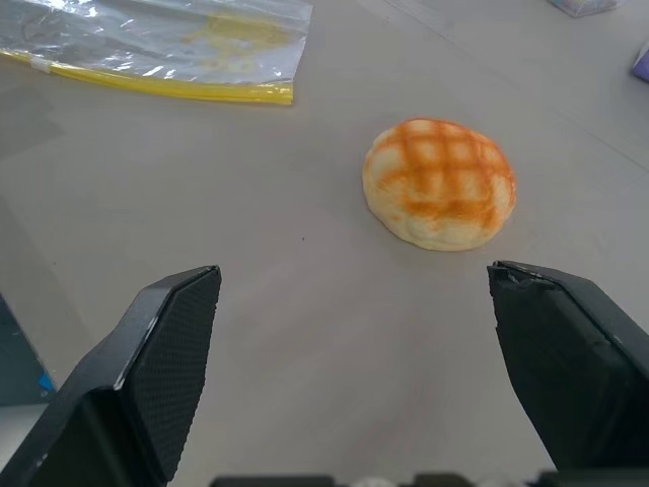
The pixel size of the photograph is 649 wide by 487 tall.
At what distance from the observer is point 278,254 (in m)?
0.220

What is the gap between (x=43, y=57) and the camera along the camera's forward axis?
280 millimetres

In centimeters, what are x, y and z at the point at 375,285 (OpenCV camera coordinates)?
(3.1, 2.3, 21.6)

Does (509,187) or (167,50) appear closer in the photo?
(509,187)

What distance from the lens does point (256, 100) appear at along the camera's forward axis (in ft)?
0.931

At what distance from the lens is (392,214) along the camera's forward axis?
0.737 feet

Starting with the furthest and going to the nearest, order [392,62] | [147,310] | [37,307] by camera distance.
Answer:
[392,62] > [37,307] > [147,310]

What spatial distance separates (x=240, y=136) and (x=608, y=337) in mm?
242

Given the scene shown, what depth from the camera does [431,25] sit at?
397 mm

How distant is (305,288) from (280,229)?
1.57 inches

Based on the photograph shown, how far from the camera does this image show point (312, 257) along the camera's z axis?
0.728 feet

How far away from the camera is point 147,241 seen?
214 millimetres

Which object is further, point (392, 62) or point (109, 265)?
point (392, 62)

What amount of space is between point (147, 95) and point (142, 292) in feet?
0.799

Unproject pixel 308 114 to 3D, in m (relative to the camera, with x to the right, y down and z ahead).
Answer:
(-0.006, -0.093, 0.288)

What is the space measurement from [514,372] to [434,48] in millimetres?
363

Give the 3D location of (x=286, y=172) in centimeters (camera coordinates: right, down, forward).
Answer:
(-2.0, -4.4, 25.4)

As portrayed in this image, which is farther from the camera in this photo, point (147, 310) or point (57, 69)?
point (57, 69)

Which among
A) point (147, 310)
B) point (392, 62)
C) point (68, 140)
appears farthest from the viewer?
point (392, 62)

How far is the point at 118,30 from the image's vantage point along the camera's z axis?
30.8 centimetres

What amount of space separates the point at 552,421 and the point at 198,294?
0.073 meters

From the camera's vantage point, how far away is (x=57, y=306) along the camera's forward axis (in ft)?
0.620

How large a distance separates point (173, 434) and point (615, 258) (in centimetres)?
28.7
